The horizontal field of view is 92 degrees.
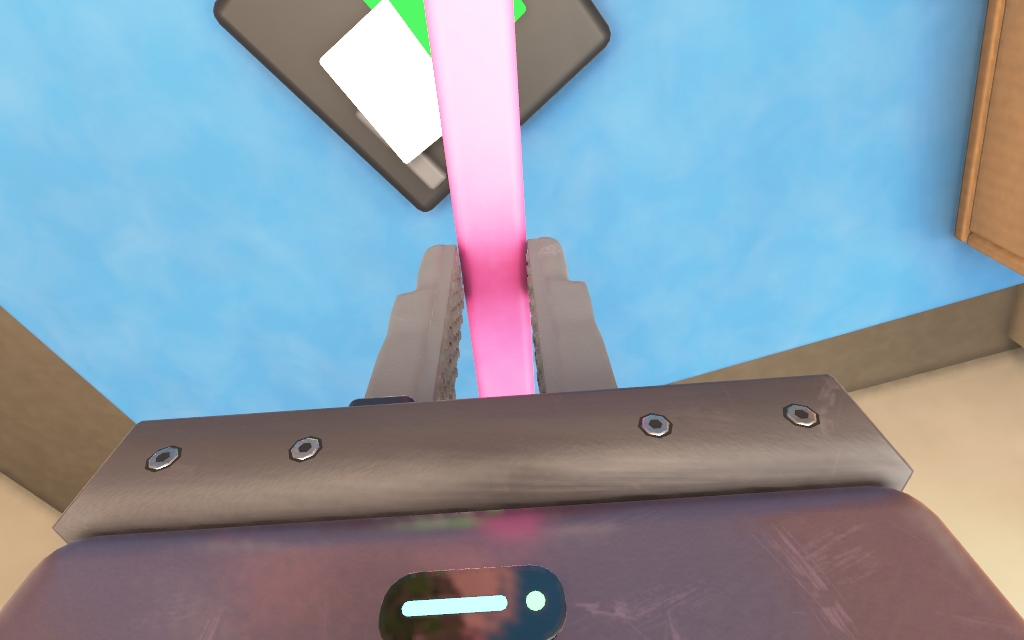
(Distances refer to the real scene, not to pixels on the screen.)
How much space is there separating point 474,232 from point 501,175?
0.77 inches

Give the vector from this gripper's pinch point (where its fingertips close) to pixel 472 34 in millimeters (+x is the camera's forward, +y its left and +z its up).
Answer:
(-39, 4, 54)

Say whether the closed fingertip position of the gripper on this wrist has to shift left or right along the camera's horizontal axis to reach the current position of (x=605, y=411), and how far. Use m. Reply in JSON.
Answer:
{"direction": "right", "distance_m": 0.020}

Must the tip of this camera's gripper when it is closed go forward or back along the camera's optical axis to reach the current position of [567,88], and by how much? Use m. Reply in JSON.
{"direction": "forward", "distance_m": 0.145}

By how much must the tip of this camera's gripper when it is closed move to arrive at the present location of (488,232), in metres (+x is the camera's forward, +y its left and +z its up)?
(-0.010, 0.001, 0.010)

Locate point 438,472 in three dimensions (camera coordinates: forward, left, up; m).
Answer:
(0.067, 0.010, -0.020)

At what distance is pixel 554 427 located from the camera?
72 millimetres

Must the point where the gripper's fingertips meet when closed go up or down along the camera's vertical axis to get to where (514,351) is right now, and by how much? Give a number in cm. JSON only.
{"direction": "down", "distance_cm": 2.8}

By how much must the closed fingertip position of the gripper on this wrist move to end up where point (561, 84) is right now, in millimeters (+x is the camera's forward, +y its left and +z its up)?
(129, -35, 121)

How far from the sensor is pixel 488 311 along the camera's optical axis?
170mm

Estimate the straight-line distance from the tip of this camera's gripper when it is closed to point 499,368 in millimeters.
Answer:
40

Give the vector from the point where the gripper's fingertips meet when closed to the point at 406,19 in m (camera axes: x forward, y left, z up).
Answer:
(0.104, 0.051, 0.144)

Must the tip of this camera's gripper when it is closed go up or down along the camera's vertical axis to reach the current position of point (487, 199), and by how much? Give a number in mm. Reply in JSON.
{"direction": "up", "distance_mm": 19}

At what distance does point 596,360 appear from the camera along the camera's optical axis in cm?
10.4

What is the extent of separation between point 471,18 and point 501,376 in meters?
0.12

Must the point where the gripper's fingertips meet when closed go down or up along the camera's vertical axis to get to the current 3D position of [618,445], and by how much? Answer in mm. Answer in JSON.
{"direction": "down", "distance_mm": 34}

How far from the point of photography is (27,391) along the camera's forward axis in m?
1.39

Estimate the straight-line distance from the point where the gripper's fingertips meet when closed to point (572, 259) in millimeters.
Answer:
220

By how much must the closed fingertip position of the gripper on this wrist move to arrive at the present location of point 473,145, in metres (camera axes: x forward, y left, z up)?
(-0.024, 0.005, 0.032)
